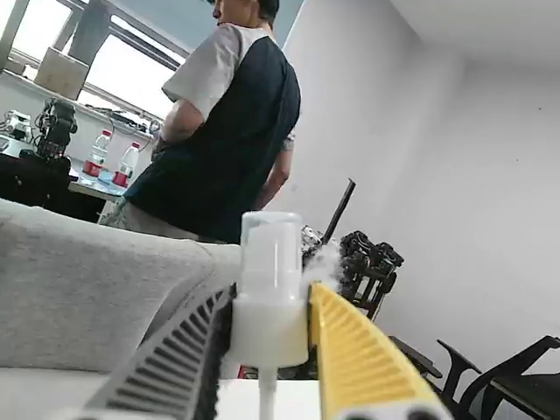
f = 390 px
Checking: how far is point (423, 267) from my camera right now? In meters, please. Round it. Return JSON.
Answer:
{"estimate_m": 2.73}
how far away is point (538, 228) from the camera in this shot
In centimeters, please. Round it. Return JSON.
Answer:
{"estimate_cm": 225}
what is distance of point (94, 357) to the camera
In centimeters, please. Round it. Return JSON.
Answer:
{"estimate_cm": 47}
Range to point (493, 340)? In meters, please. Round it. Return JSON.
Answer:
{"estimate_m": 2.28}
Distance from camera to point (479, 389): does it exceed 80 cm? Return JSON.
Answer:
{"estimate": true}
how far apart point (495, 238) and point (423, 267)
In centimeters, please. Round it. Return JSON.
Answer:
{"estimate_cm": 50}
